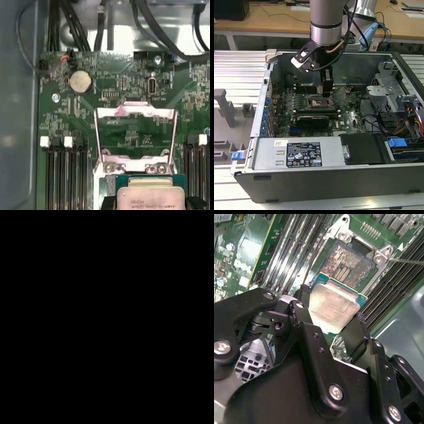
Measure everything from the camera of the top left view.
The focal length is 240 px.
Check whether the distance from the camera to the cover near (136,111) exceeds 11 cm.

yes

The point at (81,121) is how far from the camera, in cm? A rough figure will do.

23 cm

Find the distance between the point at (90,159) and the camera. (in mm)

223 mm

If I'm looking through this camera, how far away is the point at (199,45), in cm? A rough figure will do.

23 cm

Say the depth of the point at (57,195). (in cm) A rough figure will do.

22 cm

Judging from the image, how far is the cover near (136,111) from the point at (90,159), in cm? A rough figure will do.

6 cm

